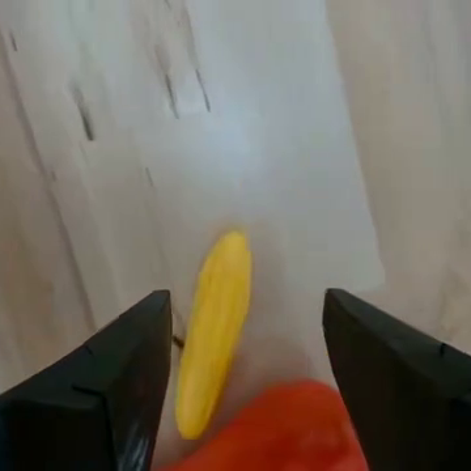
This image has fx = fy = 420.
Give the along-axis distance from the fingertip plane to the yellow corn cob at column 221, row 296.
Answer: 0.7 in
